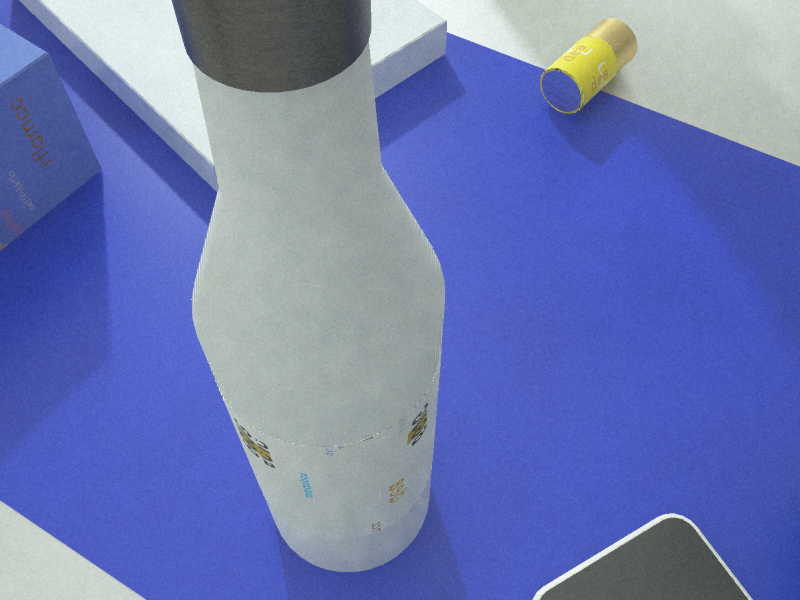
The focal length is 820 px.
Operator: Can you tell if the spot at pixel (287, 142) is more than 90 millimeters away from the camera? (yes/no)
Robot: yes
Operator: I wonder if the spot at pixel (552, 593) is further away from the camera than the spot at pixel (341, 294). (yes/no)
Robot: yes
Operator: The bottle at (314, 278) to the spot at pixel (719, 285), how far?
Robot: 257 millimeters
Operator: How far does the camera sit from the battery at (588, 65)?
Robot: 402 millimeters
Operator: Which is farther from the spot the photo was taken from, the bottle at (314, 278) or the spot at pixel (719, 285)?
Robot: the spot at pixel (719, 285)
